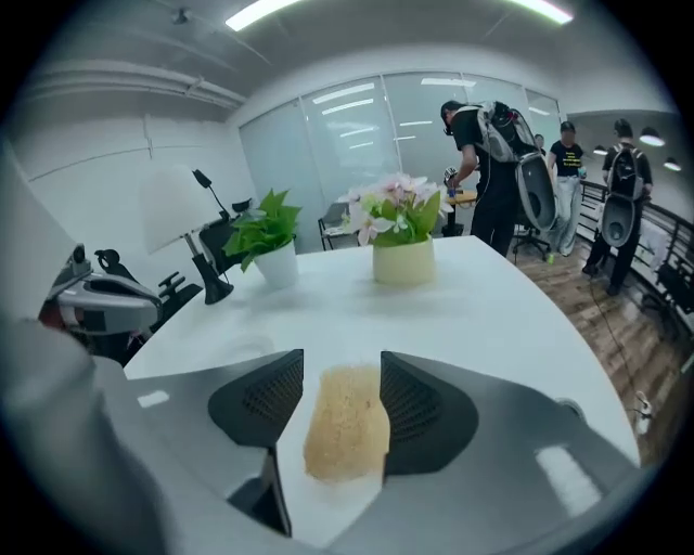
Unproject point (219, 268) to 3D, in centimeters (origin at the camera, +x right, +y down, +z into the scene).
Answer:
(-146.3, -4.9, 163.4)

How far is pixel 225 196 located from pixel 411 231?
2.577 metres

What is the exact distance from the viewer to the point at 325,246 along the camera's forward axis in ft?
7.367

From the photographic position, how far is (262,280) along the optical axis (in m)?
0.433

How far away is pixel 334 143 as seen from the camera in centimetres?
174.5

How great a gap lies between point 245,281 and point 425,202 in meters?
0.501

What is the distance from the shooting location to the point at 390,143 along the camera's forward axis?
162.9cm

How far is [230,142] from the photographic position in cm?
174.1

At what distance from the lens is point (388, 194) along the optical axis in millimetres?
227

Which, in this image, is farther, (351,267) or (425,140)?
(425,140)

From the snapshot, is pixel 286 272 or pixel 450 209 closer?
pixel 450 209

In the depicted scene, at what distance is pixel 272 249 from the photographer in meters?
0.317

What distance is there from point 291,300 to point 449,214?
5.253 feet

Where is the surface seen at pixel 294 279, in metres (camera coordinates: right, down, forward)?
(-0.121, 0.016, 0.377)

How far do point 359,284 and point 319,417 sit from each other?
233mm

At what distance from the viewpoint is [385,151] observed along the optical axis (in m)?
1.689

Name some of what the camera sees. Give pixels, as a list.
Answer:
- sponge (347, 428)
